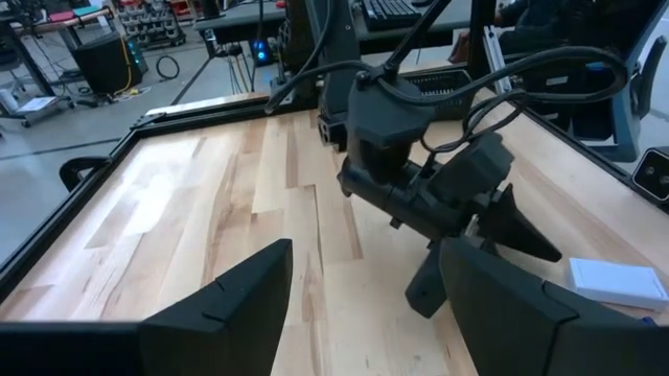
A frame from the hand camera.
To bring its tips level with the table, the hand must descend 7.5 inches.
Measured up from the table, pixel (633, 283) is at 1.0 inches.
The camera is 10.7 inches above the table.
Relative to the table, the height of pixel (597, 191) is 0.0 inches.
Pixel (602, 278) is 1.0 inches above the table.
